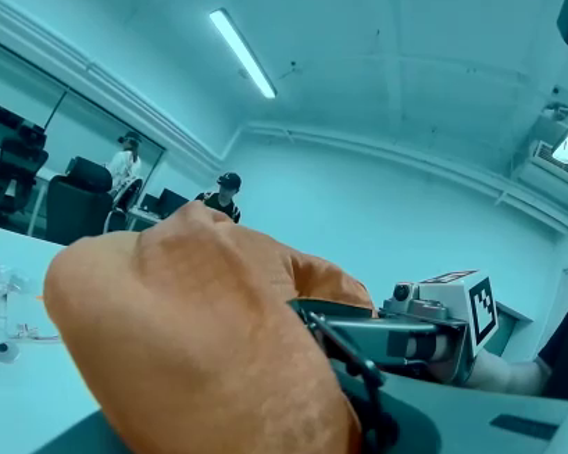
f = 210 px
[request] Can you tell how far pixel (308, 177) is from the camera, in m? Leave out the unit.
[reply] 2.878
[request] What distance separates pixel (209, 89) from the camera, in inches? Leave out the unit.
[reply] 114.1
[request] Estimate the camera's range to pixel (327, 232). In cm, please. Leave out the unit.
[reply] 252.1
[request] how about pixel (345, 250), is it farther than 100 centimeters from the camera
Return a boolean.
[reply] True
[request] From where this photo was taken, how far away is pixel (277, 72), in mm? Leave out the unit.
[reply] 2608
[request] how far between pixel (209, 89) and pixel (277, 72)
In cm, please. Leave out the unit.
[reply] 105.6
